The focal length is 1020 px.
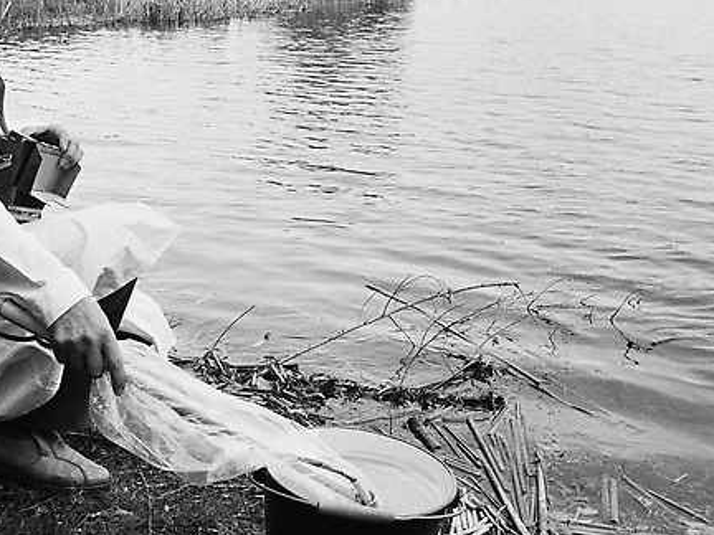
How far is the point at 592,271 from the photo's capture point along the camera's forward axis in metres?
8.46

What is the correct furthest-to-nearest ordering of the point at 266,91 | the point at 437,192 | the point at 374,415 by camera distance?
the point at 266,91 > the point at 437,192 > the point at 374,415

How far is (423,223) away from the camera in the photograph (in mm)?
9796

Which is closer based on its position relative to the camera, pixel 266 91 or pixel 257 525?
pixel 257 525

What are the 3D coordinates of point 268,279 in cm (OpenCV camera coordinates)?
(-69, 10, 790)

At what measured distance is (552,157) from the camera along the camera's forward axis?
1342cm

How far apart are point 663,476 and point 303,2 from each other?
142ft

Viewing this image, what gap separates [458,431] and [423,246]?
3961 mm

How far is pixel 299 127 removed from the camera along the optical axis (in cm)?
1538

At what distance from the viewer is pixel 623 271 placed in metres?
8.52

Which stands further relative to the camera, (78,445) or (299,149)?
(299,149)

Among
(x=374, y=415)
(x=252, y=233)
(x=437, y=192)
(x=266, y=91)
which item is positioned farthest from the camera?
(x=266, y=91)

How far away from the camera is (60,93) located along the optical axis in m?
17.9

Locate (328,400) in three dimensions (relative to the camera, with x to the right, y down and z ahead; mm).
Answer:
(-154, 692, 5341)

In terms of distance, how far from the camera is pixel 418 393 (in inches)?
219

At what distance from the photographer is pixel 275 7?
42.9 meters

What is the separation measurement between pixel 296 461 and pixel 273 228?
6706 millimetres

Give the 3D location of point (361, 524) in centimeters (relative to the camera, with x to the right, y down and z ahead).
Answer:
(1, 64, 256)

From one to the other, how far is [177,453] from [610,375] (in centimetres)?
383

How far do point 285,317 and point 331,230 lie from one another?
257cm

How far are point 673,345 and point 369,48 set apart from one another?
22637 mm

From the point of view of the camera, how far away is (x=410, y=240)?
9211 millimetres

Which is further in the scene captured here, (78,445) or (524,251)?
(524,251)
